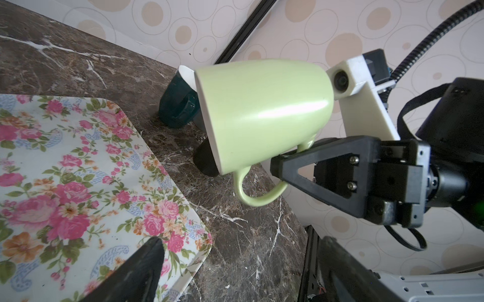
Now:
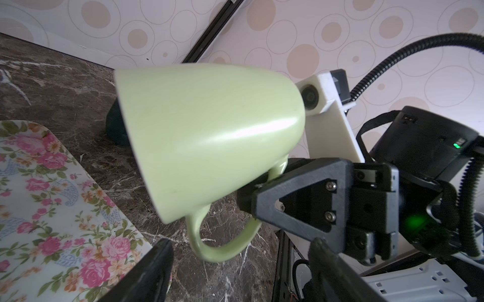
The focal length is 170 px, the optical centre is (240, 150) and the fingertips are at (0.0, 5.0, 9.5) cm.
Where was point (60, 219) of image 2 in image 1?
[129, 178]
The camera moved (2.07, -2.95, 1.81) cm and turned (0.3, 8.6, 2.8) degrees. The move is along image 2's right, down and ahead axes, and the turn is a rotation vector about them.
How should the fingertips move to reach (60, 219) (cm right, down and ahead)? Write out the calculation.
In image 1: (129, 178)
Lens distortion: small
Without the rotation = (129, 178) rotated by (-0.3, -8.6, -2.8) degrees = (90, 189)
Parallax in x = 90 - 60 = 30 px
Pixels from centre = 90 - 240 = -150 px
Depth = (focal length * move right - pixels from centre * move ahead) / parallax = (170 * 2.07 - (-150) * 1.81) / 30 = (351.9 - (-271.5)) / 30 = 623.4 / 30 = 20.8 cm
Right of the camera ~ -22.1 cm
Down from the camera ~ 8.0 cm
From the fingertips = (right, down, depth) - fingertips = (-22.1, 8.0, 20.8) - (0.0, 5.0, 9.5) = (-22.1, 3.0, 11.3) cm
Between the fingers? no
